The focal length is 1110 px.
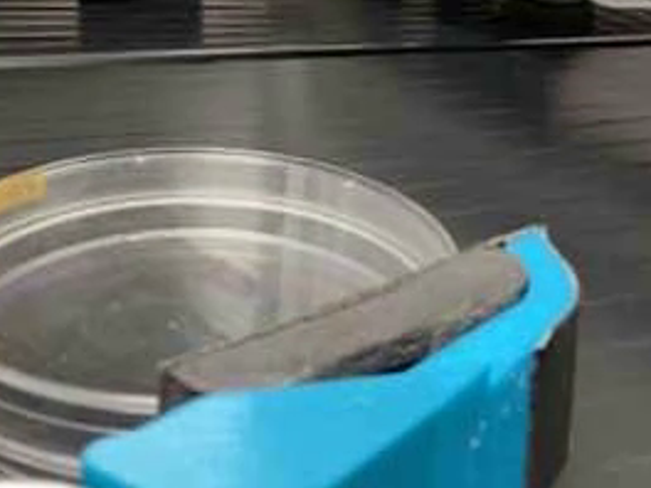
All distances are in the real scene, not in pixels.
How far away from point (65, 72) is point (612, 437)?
0.762ft

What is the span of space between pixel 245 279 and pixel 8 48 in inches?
7.84

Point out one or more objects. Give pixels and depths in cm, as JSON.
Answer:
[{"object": "petri dish", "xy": [166, 274], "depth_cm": 22.3}]

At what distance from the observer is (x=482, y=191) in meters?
0.290

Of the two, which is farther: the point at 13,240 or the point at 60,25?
the point at 60,25

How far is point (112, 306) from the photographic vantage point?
0.697 feet

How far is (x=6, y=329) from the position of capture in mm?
203

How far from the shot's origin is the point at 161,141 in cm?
31.0

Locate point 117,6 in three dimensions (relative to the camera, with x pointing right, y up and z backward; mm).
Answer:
(-84, 96, -447)

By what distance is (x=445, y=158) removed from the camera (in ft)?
1.016

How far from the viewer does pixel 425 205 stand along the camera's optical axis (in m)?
0.279

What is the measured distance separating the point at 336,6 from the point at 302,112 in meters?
0.155

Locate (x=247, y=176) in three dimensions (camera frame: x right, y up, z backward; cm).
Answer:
(-1.7, 1.5, -23.9)

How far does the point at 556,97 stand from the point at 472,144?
64 mm

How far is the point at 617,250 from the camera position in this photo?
261mm

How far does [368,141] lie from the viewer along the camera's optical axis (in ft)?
1.052
